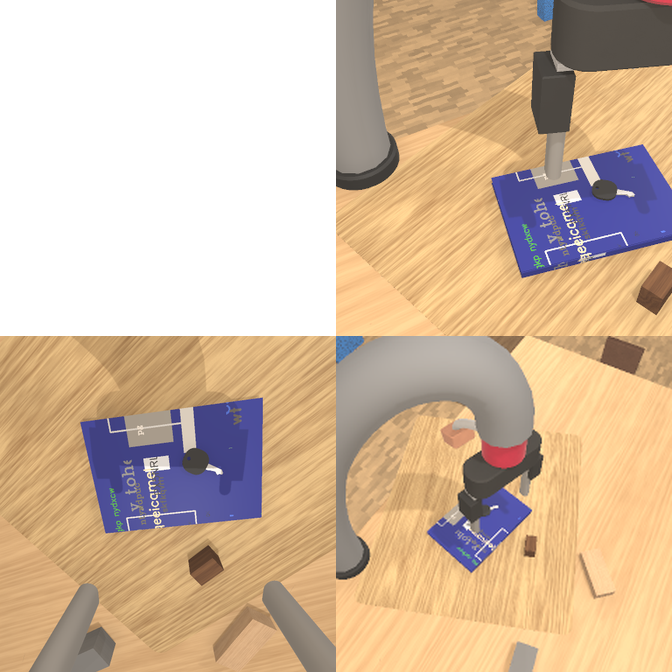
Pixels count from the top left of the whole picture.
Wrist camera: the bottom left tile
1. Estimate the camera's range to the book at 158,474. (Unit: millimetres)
About 231 millimetres
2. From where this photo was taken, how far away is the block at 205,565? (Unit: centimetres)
About 24.0 centimetres
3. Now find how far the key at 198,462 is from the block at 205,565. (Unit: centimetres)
About 11.7 centimetres
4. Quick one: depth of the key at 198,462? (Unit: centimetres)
About 22.3 centimetres
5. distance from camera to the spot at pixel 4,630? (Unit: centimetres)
About 31.7 centimetres
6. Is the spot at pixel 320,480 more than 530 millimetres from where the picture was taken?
Nope
